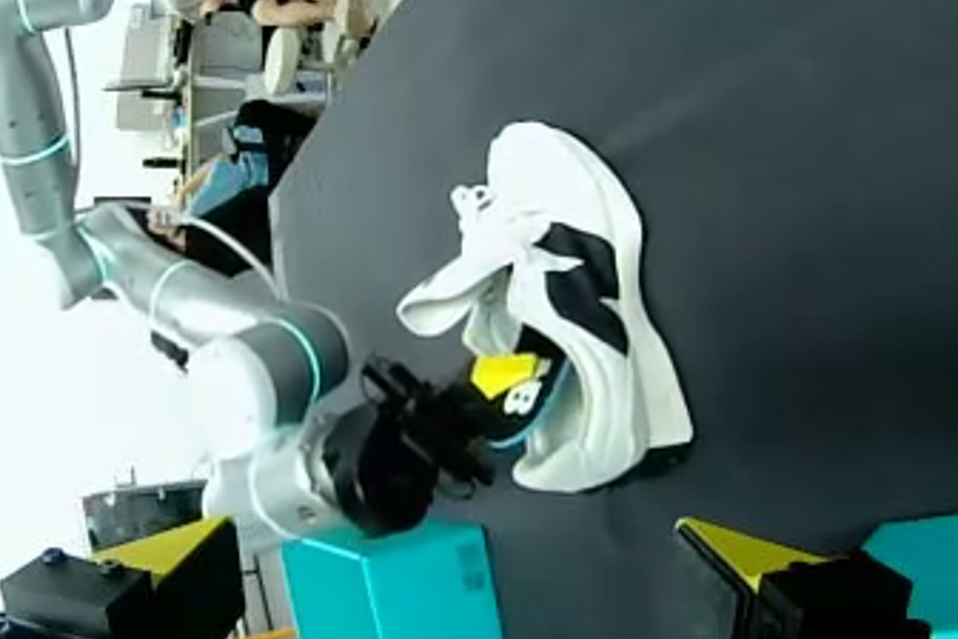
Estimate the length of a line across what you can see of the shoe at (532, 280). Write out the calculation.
Actual span ≈ 23.6 cm
Edge pixels: (466, 189), (653, 448)
Span in the image = sqrt((653 - 466)^2 + (448 - 189)^2) = 319 px
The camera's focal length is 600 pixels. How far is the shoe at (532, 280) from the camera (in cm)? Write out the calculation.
Depth = focal length * actual span / span in the image = 600 * 23.6 / 319 = 44.4 cm
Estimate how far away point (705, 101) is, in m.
0.368
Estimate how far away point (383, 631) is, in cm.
52.2
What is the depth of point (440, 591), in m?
0.565
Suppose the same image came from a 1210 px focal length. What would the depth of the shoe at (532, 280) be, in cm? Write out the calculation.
Depth = focal length * actual span / span in the image = 1210 * 23.6 / 319 = 89.5 cm
